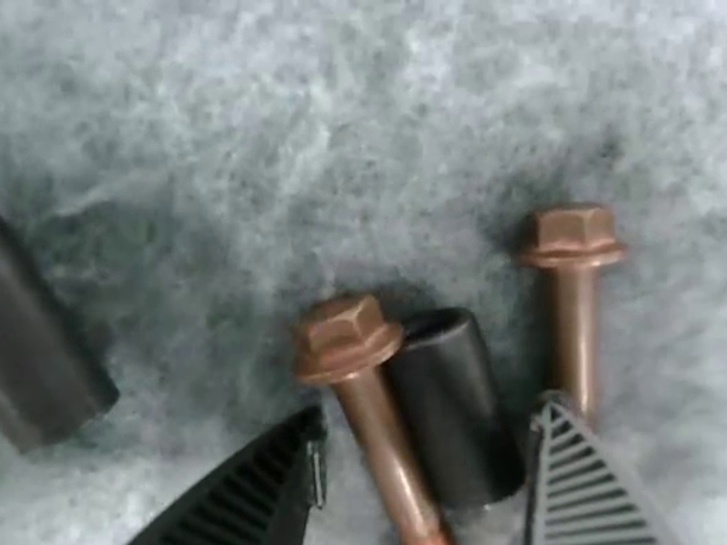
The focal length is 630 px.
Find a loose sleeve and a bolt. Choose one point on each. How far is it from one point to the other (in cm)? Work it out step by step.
Loose sleeve: at (459, 404), depth ≈ 11.4 cm
Bolt: at (383, 446), depth ≈ 11.7 cm
Offset across the image ≈ 1.6 cm
Depth offset = 11.7 - 11.4 = 0.3 cm
Distance = √(offset across the image² + depth offset²) = √(1.6² + 0.3²) = 1.6 cm
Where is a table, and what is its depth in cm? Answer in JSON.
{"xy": [327, 112], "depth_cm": 11.0}
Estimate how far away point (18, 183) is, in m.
0.103
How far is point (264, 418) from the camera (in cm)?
11.6
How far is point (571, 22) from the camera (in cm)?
11.5
